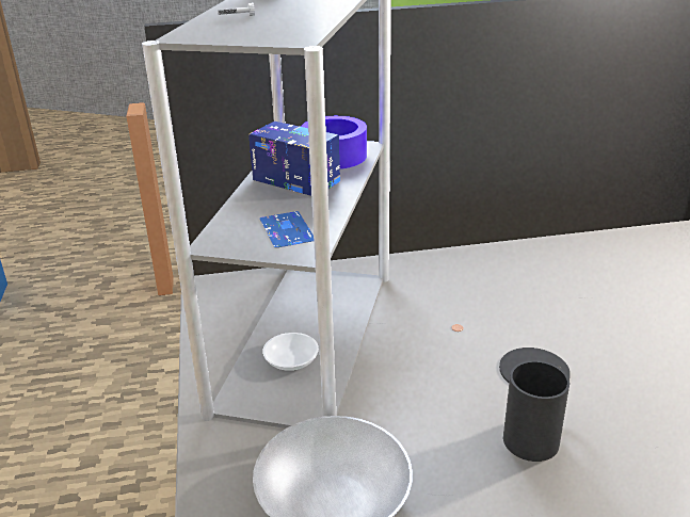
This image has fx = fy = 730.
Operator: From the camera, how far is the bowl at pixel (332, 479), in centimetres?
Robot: 93 cm
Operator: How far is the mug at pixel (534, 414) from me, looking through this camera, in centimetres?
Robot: 91 cm
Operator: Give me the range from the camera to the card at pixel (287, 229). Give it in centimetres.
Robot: 94 cm
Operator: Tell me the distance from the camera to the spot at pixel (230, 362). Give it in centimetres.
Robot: 114 cm
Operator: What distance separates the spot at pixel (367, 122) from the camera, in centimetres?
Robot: 142 cm
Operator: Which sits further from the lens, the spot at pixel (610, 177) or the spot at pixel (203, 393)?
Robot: The spot at pixel (610, 177)
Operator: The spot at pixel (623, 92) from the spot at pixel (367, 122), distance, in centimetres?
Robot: 53 cm
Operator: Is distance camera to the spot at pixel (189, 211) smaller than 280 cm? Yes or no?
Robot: Yes
